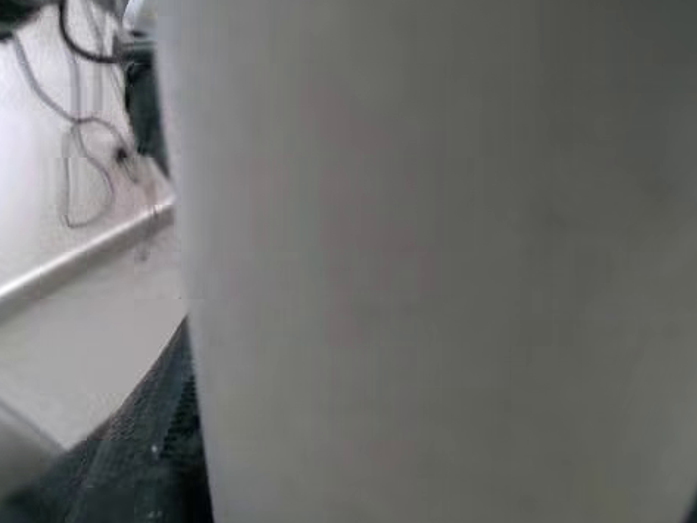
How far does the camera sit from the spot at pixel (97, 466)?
That's 0.065 m.

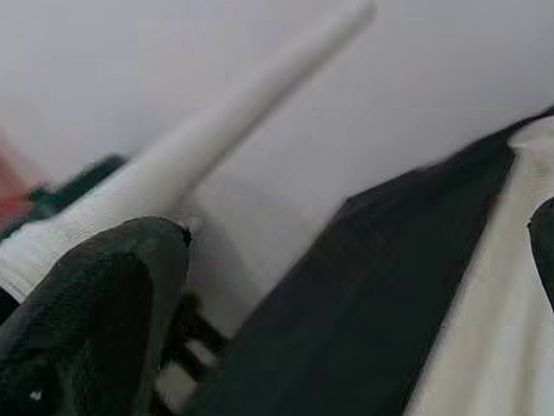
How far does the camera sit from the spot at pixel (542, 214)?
That's 0.095 m.

